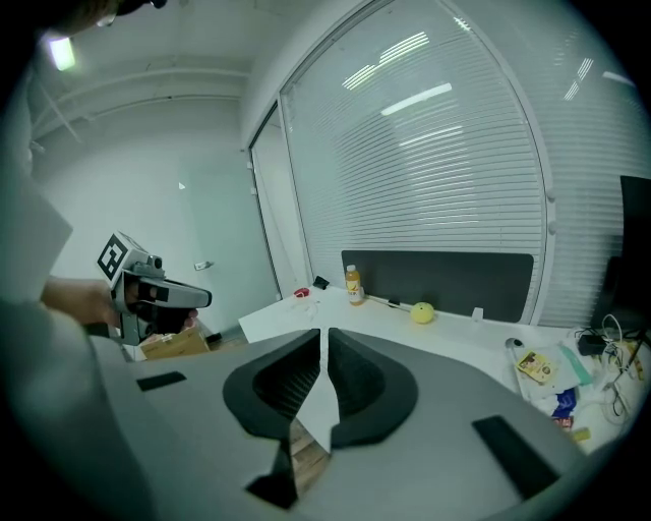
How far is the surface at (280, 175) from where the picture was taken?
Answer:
61.9 in
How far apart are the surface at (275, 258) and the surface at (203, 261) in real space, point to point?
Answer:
32.2 in
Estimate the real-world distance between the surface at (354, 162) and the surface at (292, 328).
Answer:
29.2 in
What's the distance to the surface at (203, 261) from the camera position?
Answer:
55.2 in
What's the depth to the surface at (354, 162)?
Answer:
23.5 in
